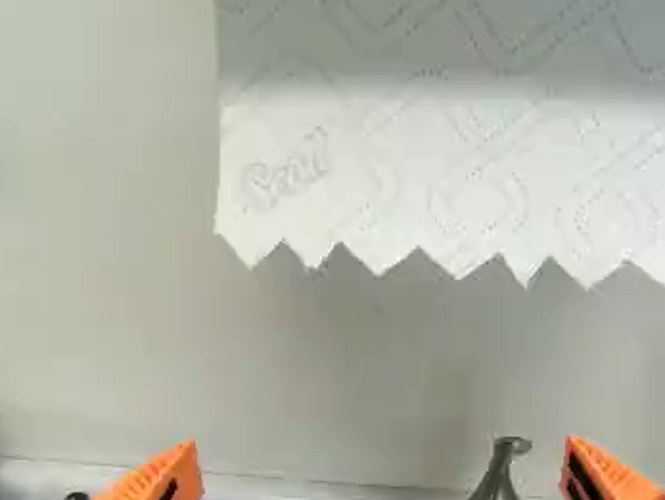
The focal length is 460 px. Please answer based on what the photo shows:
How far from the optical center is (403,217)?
0.15 metres

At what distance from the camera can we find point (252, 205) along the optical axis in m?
0.15

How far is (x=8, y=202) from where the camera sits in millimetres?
394

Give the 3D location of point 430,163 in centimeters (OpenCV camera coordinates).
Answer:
(3.1, -2.6, 14.8)

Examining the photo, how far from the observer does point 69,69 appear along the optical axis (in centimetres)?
35.4

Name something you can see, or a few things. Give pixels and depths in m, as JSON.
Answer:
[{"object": "paper towel", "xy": [512, 79], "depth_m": 0.144}]

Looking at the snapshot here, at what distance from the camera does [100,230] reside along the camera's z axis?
390 mm

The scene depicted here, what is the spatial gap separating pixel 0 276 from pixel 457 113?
1.390ft

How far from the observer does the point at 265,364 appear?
41.0cm

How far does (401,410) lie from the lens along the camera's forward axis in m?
0.40

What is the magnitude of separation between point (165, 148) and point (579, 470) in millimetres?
333

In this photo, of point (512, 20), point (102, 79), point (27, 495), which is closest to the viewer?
point (512, 20)

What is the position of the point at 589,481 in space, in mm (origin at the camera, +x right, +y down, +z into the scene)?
(87, 78, 136)

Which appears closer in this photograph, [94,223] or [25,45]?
[25,45]

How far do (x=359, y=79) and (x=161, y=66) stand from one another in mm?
238

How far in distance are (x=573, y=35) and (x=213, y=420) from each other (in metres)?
0.42

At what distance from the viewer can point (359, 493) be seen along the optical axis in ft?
1.41

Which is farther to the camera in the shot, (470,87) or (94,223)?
(94,223)
